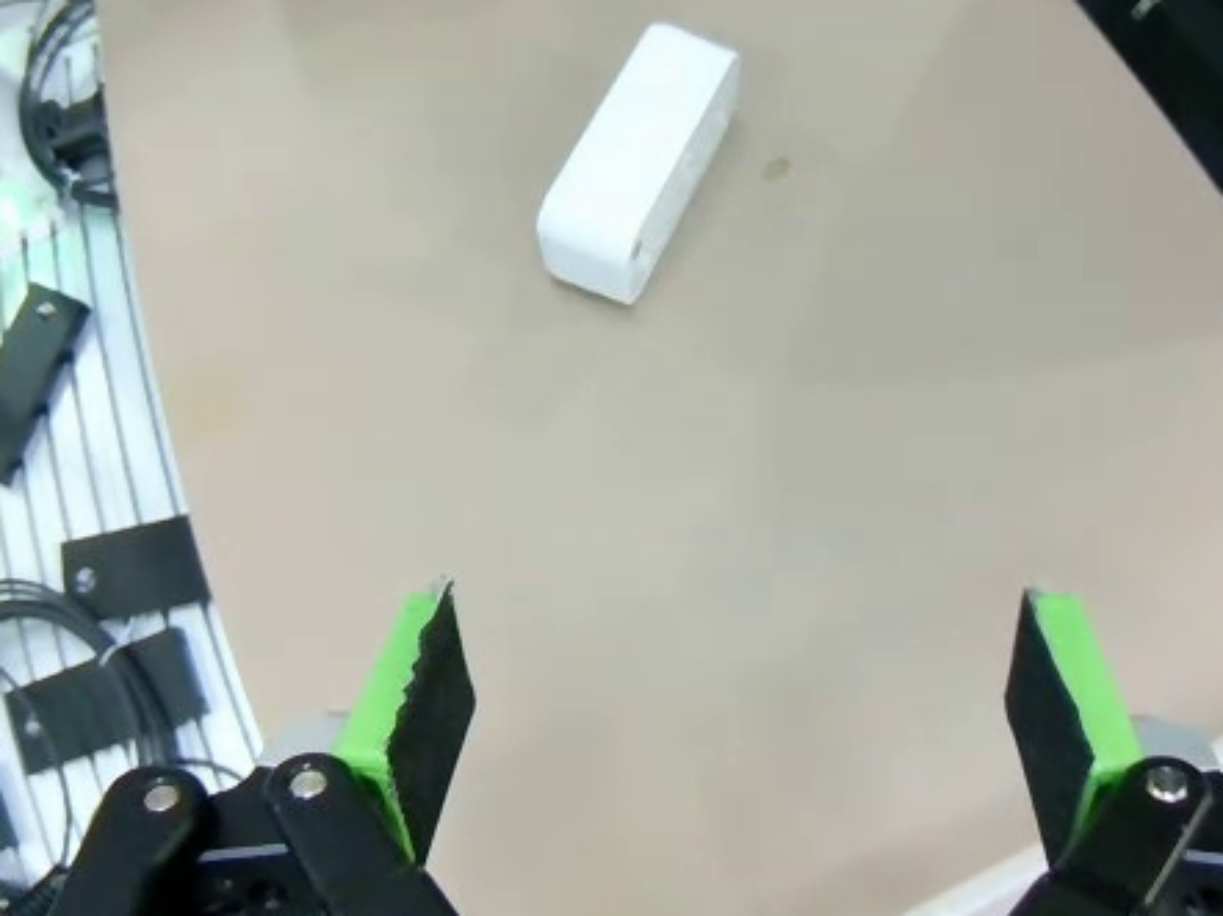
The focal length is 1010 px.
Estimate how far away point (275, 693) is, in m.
0.429
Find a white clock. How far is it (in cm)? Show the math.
Location: (637, 161)
Edges: (572, 284), (702, 40)
Size in pixels = sqrt((702 - 572)^2 + (284 - 40)^2) = 276 px
True size: about 13.7 cm
Depth = focal length * true size / size in pixels = 1010 * 13.7 / 276 = 50.1 cm
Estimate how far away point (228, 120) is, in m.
0.558
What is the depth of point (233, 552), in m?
0.456
